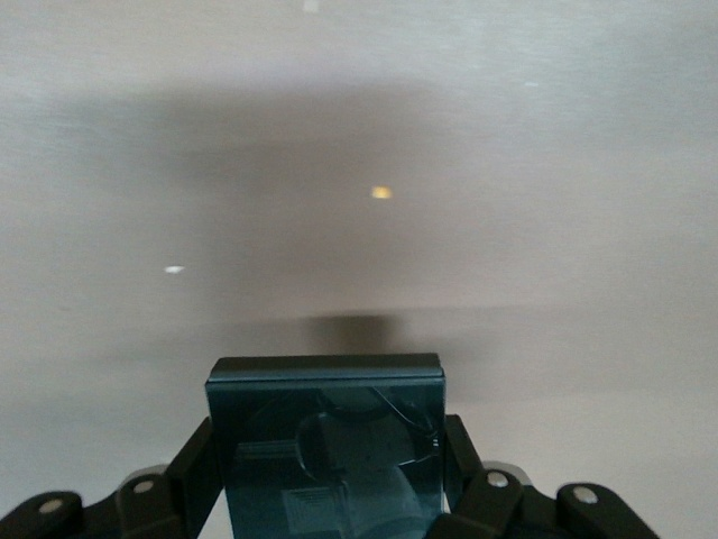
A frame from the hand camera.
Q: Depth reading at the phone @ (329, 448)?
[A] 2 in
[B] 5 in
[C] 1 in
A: B
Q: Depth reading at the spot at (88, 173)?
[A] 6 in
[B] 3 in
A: A
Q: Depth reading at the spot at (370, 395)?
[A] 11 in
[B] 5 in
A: B
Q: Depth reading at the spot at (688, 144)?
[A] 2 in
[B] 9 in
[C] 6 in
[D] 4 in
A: C
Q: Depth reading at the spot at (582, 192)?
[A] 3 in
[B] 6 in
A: B
